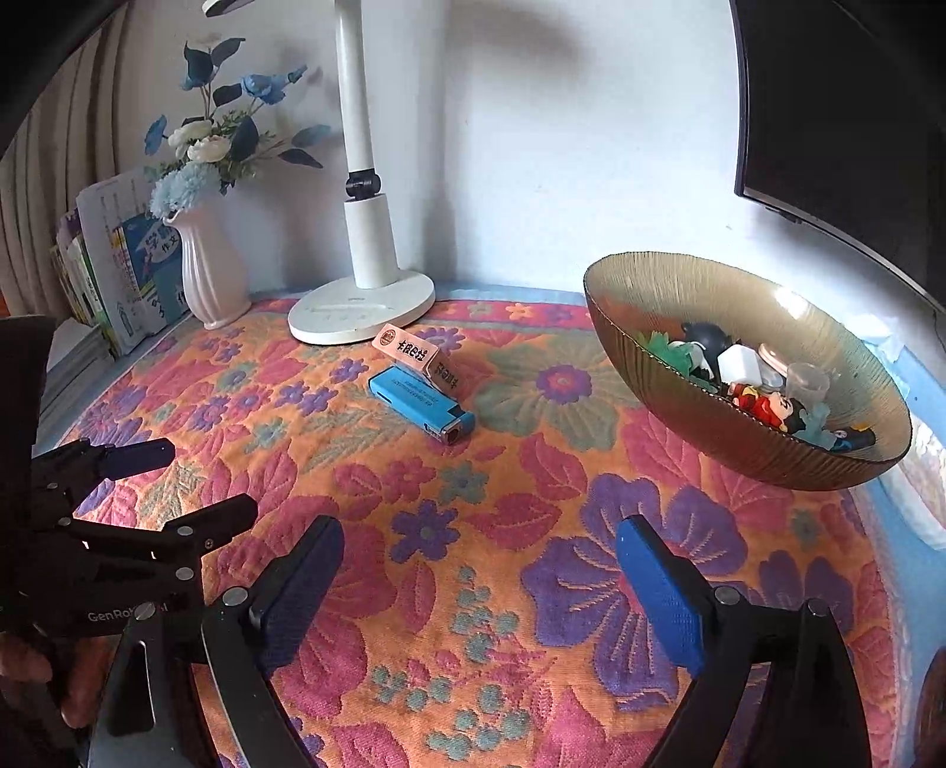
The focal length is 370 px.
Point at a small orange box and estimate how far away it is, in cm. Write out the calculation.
Location: (412, 353)
Opposite edges: (412, 373), (431, 342)
Size in pixels = √((431 - 412)² + (373 - 342)²) = 36 px
True size ≈ 2.2 cm
Distance = focal length · true size / size in pixels = 370 · 2.2 / 36 = 22.6 cm
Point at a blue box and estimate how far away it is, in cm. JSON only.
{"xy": [438, 414], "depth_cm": 21.1}
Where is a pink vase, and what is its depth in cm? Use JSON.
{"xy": [214, 270], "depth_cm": 33.1}
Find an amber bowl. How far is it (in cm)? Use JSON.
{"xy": [648, 292], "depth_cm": 28.4}
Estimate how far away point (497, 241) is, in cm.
38.9
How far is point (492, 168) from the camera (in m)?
0.332
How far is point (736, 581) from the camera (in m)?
0.127
